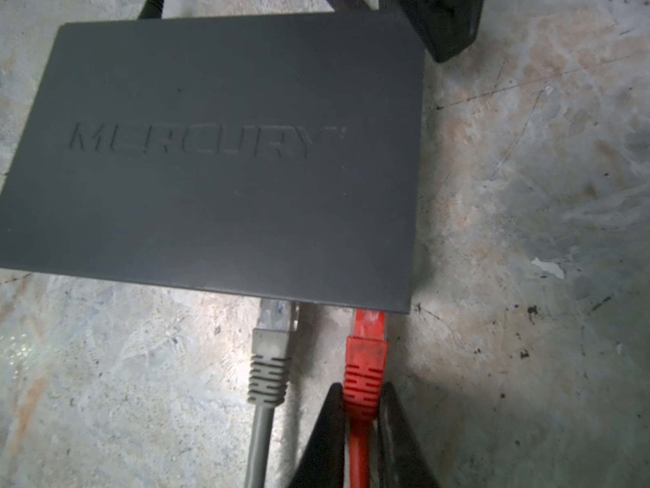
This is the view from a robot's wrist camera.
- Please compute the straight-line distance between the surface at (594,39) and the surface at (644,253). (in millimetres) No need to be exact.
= 87
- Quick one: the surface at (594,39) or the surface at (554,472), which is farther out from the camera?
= surface at (594,39)
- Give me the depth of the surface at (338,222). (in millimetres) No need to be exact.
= 89
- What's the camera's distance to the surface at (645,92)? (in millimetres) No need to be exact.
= 93
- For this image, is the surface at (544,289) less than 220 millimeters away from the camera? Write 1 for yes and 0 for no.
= 1
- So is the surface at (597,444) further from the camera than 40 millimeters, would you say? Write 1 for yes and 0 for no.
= 1
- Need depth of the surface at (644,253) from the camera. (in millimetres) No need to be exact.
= 84
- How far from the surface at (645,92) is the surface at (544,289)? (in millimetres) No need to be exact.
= 87
